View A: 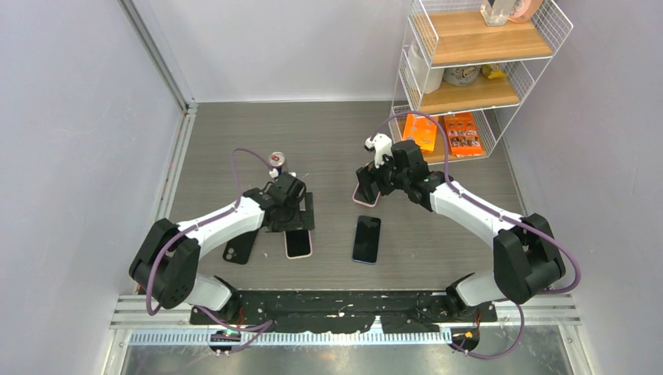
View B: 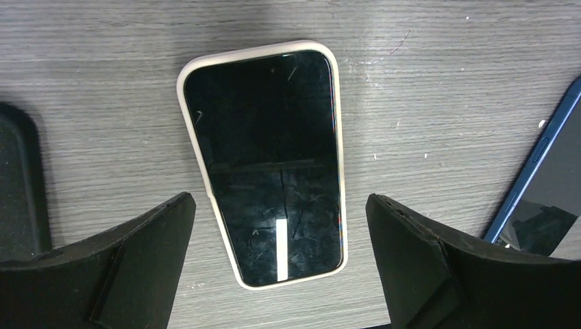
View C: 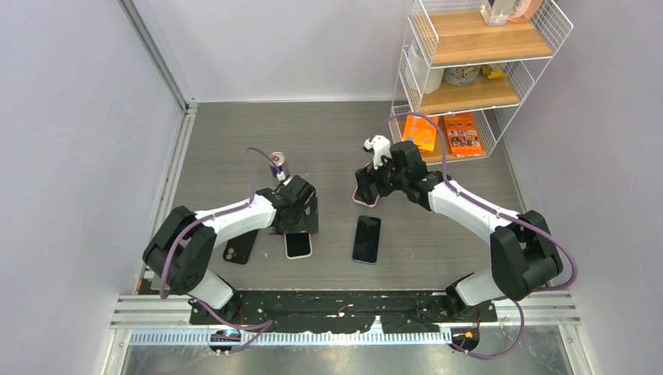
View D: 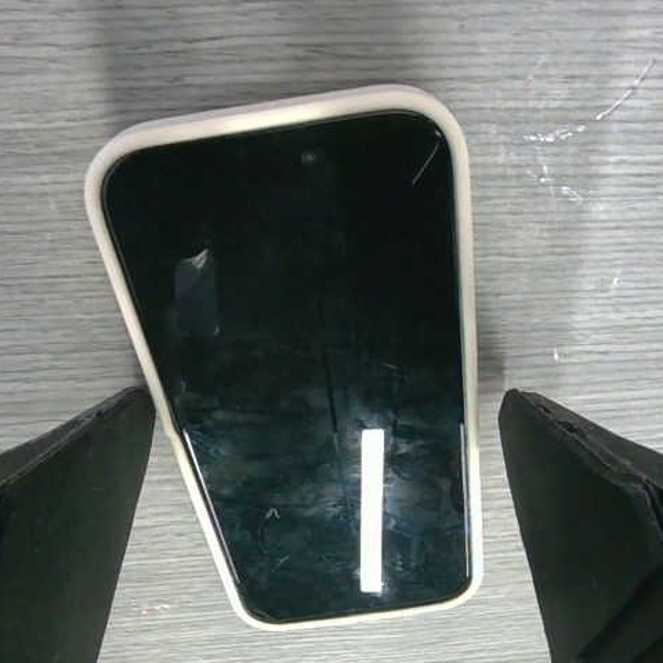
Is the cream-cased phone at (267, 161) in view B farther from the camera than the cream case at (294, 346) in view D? yes
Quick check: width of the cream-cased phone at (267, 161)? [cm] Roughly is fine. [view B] 8
